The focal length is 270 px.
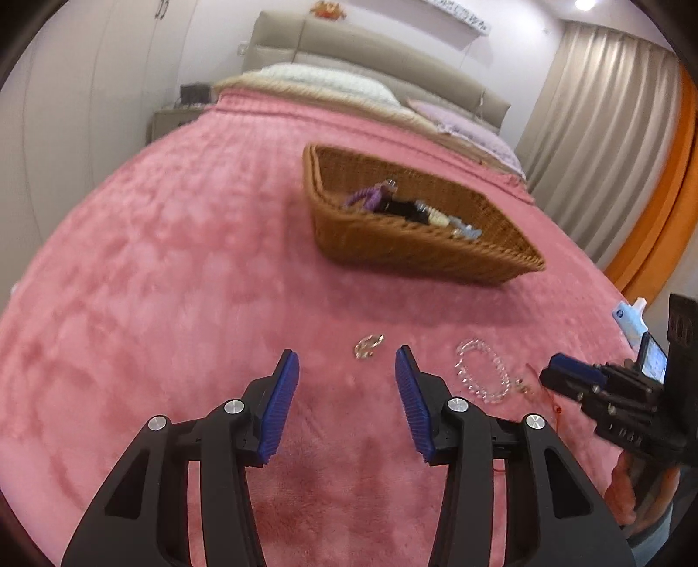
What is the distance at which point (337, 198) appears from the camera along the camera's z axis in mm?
314

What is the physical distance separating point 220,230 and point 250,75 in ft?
3.398

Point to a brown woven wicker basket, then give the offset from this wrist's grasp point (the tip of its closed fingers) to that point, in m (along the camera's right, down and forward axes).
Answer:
(406, 244), offset (0.047, -0.071, 0.085)

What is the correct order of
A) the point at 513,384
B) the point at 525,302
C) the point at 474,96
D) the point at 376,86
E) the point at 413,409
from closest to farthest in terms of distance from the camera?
the point at 413,409 < the point at 513,384 < the point at 525,302 < the point at 376,86 < the point at 474,96

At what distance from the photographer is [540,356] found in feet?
0.740

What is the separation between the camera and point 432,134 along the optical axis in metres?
1.067

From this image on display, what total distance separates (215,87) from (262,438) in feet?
3.982

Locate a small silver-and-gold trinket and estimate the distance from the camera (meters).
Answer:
(368, 344), 0.177 meters

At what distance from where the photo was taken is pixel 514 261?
0.764 ft

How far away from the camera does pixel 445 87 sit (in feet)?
4.440

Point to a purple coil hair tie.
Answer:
(364,196)

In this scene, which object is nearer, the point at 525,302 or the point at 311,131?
the point at 525,302

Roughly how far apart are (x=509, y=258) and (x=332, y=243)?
0.567ft

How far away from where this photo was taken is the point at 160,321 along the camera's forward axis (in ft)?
0.445

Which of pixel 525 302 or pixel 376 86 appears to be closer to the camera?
pixel 525 302

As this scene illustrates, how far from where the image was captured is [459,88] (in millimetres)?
1355

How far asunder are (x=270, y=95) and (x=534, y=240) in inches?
41.01

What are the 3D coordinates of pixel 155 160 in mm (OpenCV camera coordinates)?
(-289, -190, 288)

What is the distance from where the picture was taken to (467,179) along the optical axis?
84.8 cm

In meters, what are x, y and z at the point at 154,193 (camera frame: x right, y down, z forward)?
(-0.218, -0.107, 0.228)

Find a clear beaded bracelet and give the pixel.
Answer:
(481, 378)
